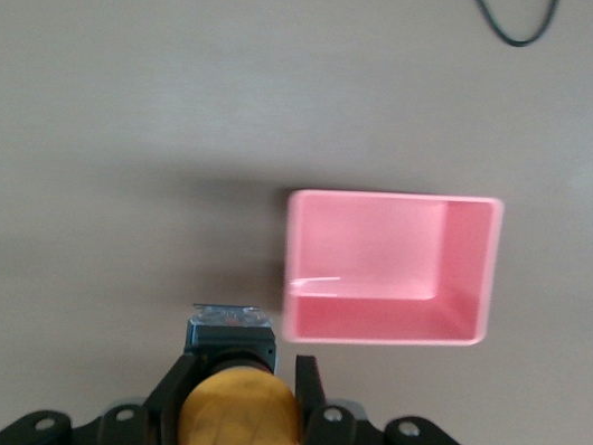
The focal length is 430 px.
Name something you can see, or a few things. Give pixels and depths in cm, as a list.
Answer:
- orange-yellow cap (241,427): 12.8 cm
- empty pink tray (386,331): 33.1 cm

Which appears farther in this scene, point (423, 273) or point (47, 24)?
point (423, 273)

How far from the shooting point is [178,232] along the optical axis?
1.172ft

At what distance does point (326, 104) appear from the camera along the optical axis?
35.1 cm

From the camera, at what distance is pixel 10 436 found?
10.3cm

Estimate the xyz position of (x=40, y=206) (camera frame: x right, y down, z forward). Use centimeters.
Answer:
(-20.8, -1.3, 34.2)

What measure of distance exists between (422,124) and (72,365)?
364 millimetres

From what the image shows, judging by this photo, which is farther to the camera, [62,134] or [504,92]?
[504,92]

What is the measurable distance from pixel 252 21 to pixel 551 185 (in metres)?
0.287

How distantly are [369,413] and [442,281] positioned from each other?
142mm

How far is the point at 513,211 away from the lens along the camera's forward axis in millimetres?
384

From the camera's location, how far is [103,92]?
0.331 metres

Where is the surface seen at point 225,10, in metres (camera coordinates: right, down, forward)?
(-0.055, -0.163, 0.330)

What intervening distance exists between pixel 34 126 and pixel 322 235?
24.8cm

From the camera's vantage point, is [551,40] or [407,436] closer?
[407,436]

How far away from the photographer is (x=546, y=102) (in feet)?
1.212

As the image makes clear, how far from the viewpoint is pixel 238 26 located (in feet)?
1.094

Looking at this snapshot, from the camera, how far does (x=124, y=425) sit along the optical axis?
0.360ft
